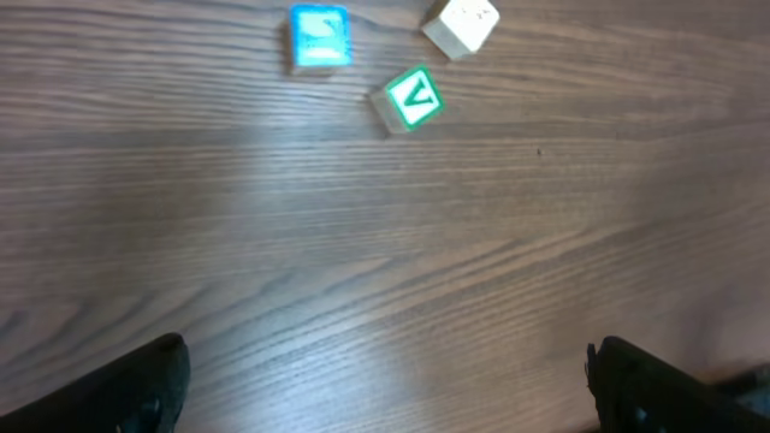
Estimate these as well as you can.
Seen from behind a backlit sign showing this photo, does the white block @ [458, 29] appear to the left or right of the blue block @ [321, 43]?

left

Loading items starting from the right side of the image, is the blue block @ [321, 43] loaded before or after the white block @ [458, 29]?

after

